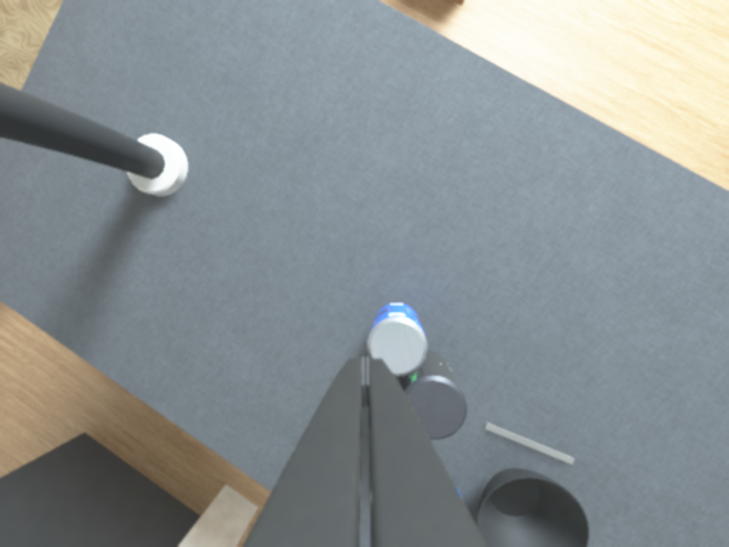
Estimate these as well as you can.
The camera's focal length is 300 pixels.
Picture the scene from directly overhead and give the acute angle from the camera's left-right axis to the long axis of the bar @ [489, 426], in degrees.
20 deg
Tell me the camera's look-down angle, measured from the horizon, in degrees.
84 deg
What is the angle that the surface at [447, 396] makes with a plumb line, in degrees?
90 deg
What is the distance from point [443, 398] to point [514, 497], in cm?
24cm
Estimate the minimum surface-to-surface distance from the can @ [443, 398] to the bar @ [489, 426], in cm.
8cm
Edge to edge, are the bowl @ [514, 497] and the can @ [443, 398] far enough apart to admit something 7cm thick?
yes
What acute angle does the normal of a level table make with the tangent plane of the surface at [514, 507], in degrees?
90 deg
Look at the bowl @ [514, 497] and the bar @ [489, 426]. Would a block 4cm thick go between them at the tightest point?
no
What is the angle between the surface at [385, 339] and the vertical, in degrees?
90 deg
